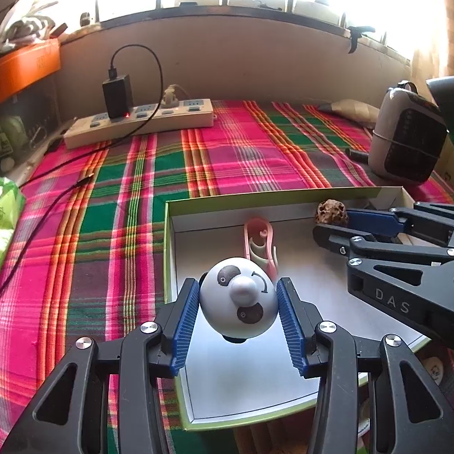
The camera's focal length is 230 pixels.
the white egg-shaped panda toy at (237, 294)_width (millimetres):
39
deeper object, the pink clip at (260, 251) vs the white egg-shaped panda toy at (237, 294):
pink clip
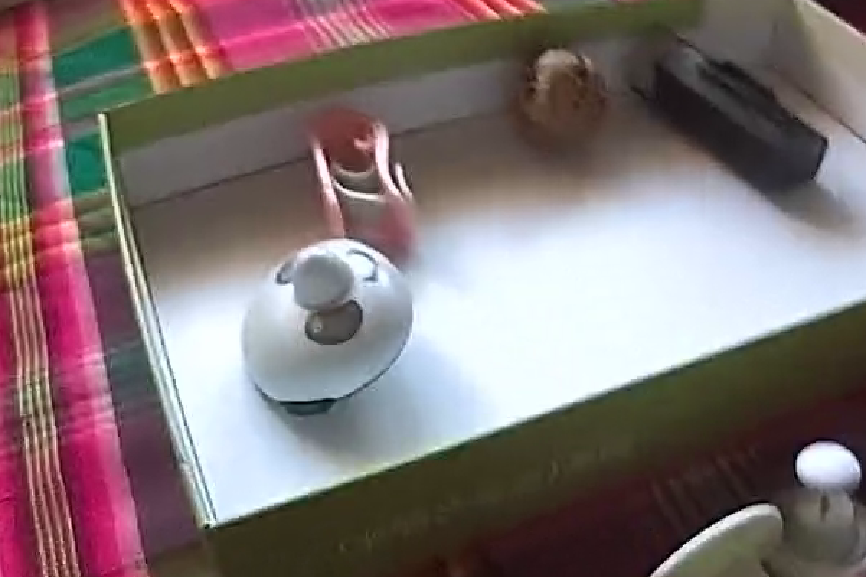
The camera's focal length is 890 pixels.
the white round gadget at (326, 323)_width (millimetres):
40
deeper object, the white round gadget at (326, 323) vs the pink clip at (366, 192):
pink clip
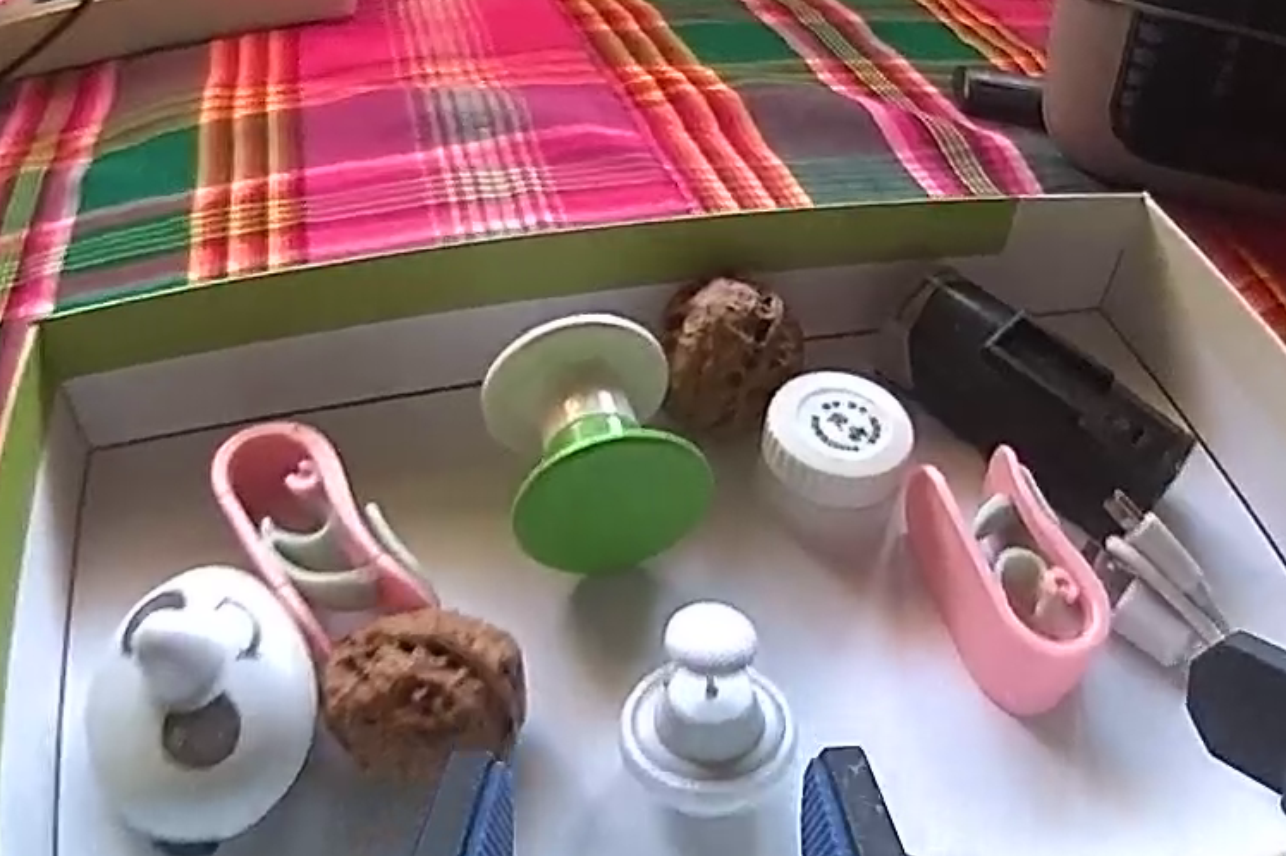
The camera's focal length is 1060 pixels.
the white cap at (838, 432)_width (millimetres):
26
deeper object, the white cap at (838, 432) vs the walnut at (416, 688):
white cap
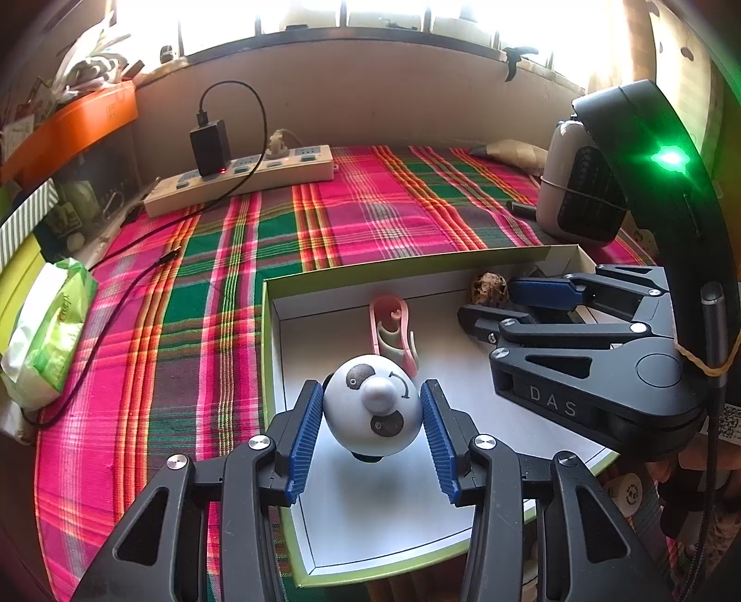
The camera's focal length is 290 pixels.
deeper object, the pink clip at (389, 312) vs the white egg-shaped panda toy at (371, 402):
pink clip
